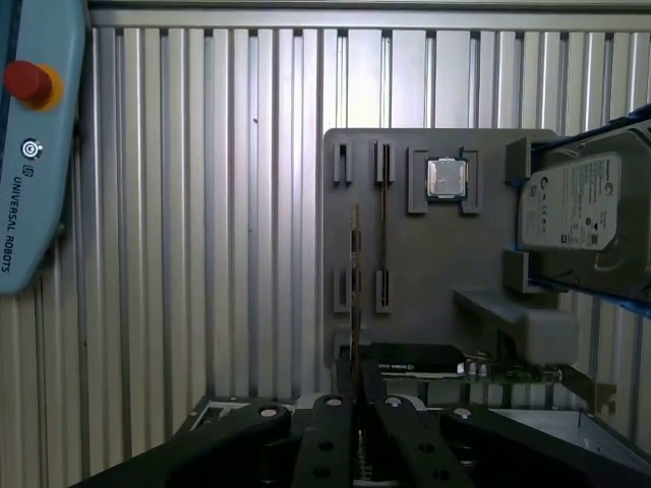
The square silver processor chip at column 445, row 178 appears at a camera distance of 34.0 centimeters.
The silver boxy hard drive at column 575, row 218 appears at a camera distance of 27.2 centimeters.
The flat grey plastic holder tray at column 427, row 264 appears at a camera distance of 35.6 centimeters.
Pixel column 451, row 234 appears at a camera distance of 35.4 centimeters.
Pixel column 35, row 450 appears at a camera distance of 37.3 centimeters.
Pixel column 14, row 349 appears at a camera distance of 36.8 centimeters.
